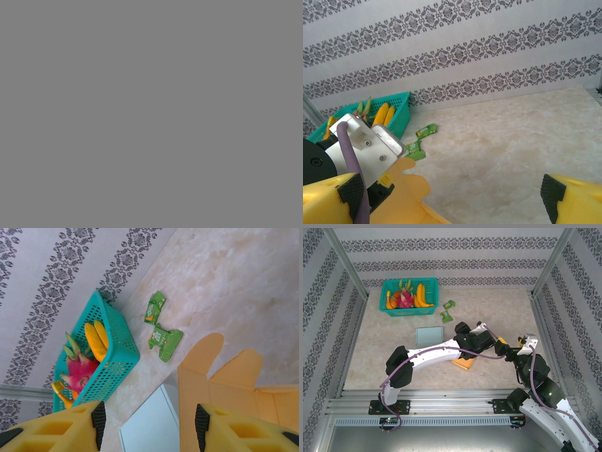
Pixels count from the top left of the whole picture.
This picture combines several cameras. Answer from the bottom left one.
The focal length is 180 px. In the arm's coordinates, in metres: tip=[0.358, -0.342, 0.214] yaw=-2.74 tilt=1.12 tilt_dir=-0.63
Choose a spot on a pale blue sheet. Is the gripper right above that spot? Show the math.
Pale blue sheet: pixel (149, 424)
Going straight down, the gripper lands at: (270, 418)
Error right in the picture ≈ -0.174 m
Error up in the picture ≈ -0.006 m
Picture right, in the arm's axes = (cos(yaw), sin(yaw)) = (cos(-2.74), sin(-2.74)) = (-0.920, -0.391)
Picture up, in the arm's axes = (-sin(yaw), cos(yaw)) = (0.391, -0.920)
Move = error right * picture right + error up * picture up = -0.174 * (-0.920, -0.391) + (-0.006) * (0.391, -0.920) = (0.158, 0.074) m
Goal = tip + move = (0.358, -0.342) + (0.158, 0.074) = (0.516, -0.268) m
Length of the move = sqrt(0.158^2 + 0.074^2) = 0.174 m
Lined up (within 0.02 m)? 0.174 >= 0.02, so no
